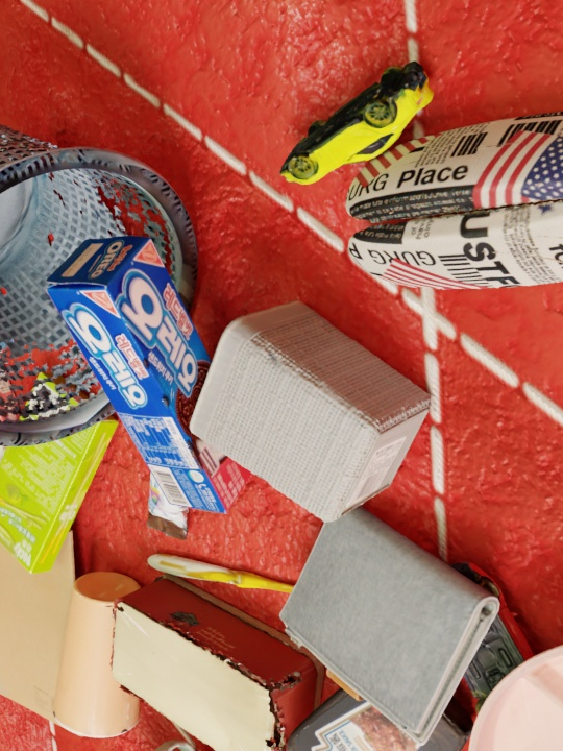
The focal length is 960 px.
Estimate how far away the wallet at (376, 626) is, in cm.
60.5
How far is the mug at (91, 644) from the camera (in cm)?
82.9
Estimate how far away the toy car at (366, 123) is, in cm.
57.1
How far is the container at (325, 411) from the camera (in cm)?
60.8
